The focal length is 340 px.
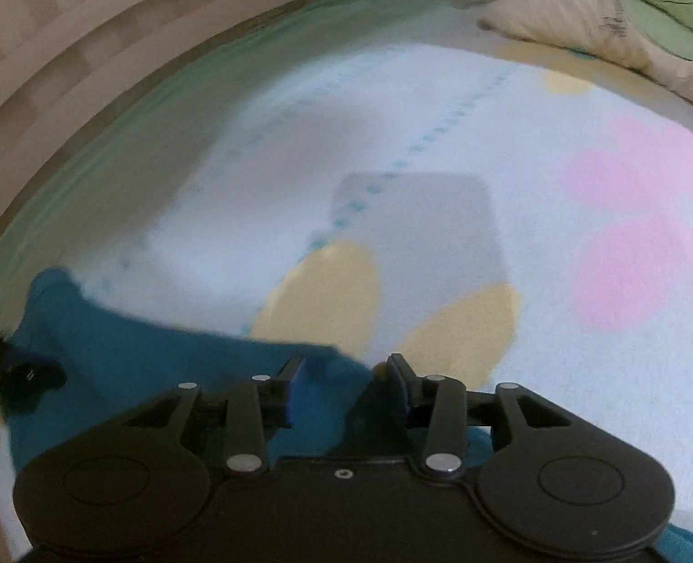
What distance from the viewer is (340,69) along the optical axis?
31.3 cm

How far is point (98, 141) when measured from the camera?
0.381 meters

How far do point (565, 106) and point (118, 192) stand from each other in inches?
16.25

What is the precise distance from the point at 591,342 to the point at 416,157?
0.483ft

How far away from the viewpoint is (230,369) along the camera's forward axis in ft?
0.477

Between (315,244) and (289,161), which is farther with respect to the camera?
(289,161)

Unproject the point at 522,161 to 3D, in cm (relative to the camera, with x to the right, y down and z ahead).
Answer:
(10.7, -7.4, 17.9)

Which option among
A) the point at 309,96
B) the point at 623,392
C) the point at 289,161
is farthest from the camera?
the point at 309,96

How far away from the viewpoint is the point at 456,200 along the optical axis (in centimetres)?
17.4

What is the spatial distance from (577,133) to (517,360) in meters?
0.190

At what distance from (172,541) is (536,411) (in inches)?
3.40

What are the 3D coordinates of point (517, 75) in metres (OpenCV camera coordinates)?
(0.168, -0.206, 0.260)

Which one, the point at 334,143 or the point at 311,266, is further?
the point at 334,143

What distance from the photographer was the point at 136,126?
360 mm

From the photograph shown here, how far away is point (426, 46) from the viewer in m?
0.336

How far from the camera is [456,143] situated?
0.656 ft

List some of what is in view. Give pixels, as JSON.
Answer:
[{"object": "floral pillow", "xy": [613, 35]}]

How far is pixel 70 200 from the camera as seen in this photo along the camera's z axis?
29.1cm
